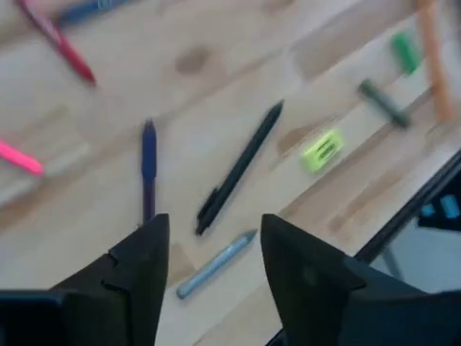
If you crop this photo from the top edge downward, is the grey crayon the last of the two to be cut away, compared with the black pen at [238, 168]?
Yes

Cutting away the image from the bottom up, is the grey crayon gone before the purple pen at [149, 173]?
Yes

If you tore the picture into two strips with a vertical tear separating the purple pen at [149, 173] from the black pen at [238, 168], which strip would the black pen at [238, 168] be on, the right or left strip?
Right

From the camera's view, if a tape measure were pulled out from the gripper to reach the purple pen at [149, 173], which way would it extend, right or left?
Left

